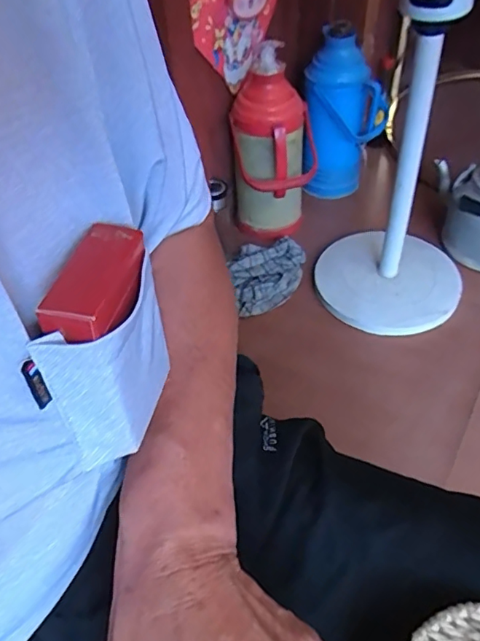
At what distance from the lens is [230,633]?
0.729 feet

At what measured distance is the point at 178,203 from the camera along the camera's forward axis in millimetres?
314

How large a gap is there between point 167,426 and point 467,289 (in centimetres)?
99.7

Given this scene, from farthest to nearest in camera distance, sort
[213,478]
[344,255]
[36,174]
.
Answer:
[344,255] → [213,478] → [36,174]

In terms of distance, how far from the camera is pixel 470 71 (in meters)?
1.722

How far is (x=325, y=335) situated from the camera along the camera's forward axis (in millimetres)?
1035

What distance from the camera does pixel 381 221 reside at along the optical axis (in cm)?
136.6

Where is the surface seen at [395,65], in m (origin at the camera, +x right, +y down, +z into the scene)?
(0.416, -0.679, 1.427)

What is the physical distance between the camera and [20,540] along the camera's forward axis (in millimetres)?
243

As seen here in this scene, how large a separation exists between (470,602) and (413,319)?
796 mm

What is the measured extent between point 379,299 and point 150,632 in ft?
3.075

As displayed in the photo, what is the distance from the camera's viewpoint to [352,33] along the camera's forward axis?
1.134 m

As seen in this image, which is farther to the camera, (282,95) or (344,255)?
(344,255)

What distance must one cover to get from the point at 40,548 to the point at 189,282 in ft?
0.570

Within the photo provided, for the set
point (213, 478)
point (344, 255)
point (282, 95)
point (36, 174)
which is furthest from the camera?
point (344, 255)

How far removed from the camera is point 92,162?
22.0 centimetres

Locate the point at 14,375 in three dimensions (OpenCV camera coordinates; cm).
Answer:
(-8.7, 2.1, 20.3)

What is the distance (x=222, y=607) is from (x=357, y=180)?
1222 millimetres

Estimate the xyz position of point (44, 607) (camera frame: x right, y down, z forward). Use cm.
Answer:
(-9.4, 13.8, 24.9)

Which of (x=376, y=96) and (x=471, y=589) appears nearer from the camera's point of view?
(x=471, y=589)

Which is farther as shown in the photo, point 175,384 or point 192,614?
point 175,384

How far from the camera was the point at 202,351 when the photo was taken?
0.320m

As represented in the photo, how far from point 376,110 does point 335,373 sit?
662 millimetres
